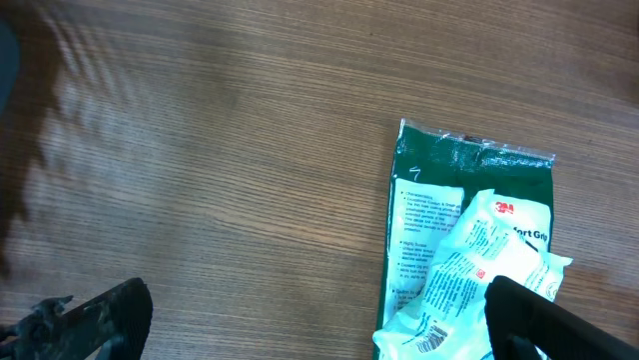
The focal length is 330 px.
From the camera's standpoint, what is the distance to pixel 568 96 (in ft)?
0.919

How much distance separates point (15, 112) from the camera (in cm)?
22.1

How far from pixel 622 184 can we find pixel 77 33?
0.451 metres

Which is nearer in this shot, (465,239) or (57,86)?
(465,239)

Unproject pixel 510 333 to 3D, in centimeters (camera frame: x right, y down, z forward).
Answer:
(4.8, 3.8, 8.1)

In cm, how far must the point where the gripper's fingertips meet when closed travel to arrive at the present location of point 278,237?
13.8

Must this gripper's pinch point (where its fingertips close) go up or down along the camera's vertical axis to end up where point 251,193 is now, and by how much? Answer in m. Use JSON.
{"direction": "up", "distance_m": 0.025}

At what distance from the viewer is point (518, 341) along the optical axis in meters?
0.078

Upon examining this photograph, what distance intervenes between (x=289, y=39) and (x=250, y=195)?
12.7 centimetres

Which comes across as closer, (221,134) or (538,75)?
(221,134)

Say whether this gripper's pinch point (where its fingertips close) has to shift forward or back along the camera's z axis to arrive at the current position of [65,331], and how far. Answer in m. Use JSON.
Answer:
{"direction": "back", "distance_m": 0.030}

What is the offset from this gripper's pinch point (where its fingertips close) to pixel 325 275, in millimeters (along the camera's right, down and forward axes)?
(5, 33, 135)

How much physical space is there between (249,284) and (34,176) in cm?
16.2

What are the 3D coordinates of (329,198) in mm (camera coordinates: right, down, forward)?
(7, 13, 239)

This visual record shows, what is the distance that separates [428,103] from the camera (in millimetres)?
262

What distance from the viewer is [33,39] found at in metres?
0.230

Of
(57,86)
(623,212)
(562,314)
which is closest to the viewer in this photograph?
(562,314)

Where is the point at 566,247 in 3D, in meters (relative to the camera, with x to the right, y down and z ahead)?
(0.198, 0.053, 0.258)

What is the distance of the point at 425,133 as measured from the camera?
251mm

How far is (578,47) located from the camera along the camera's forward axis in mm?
289

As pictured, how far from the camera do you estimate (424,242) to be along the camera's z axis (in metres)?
0.228

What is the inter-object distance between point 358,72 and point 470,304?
0.183 m

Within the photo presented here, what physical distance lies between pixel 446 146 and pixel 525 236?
0.088 metres

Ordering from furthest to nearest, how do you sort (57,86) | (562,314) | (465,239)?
1. (57,86)
2. (465,239)
3. (562,314)

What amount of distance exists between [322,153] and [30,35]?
0.226m

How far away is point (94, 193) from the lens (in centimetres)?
21.9
